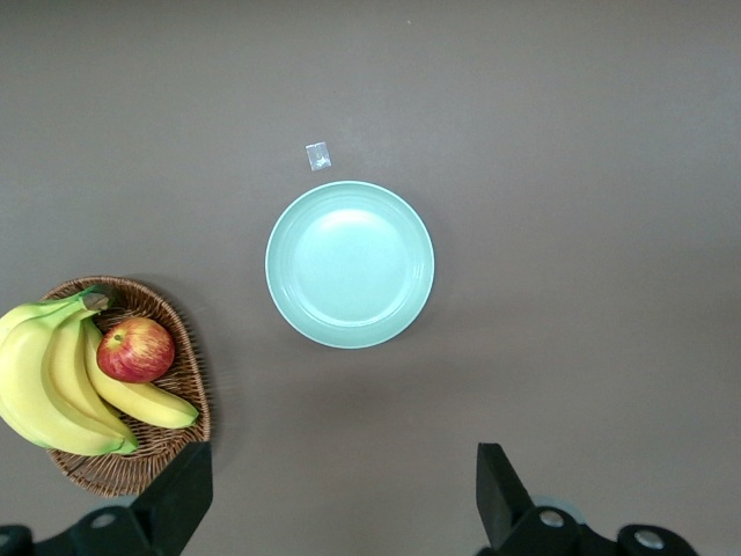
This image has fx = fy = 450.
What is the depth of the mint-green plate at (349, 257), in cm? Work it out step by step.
Real size ≈ 19.7 cm
Edges: (265, 264), (433, 264)
Size in pixels = 433 − 265 = 168 px
Distance from the camera = focal length × real size ÷ size in pixels = 450 × 19.7 ÷ 168 = 52.8 cm
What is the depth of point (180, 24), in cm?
51.7
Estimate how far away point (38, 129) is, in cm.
53.0
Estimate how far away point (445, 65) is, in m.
0.525
